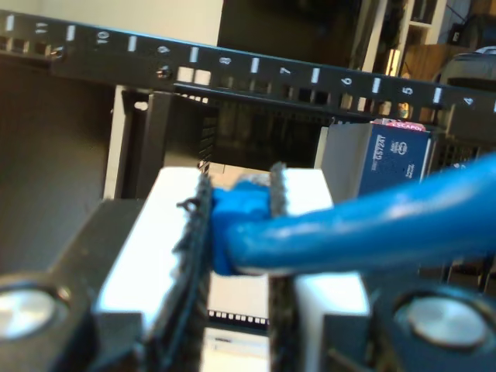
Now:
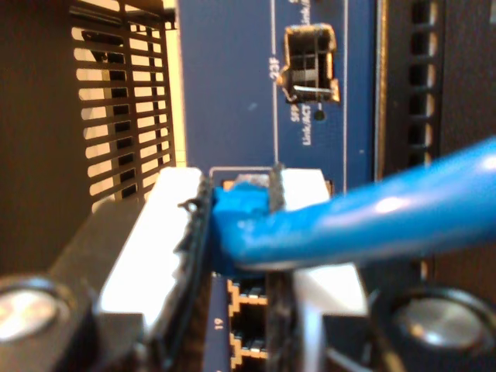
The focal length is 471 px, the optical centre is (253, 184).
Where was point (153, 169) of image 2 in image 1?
hidden
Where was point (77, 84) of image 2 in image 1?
hidden
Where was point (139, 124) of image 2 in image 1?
hidden
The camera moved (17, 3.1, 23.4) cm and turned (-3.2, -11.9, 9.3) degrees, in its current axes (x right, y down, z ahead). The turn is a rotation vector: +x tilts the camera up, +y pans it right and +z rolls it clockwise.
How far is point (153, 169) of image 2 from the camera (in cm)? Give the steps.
Match in image 1: hidden, so can't triangulate
Depth by eye ≈ 48.9 cm
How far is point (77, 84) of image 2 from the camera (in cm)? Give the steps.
Match in image 1: hidden, so can't triangulate
Depth by eye ≈ 34.2 cm
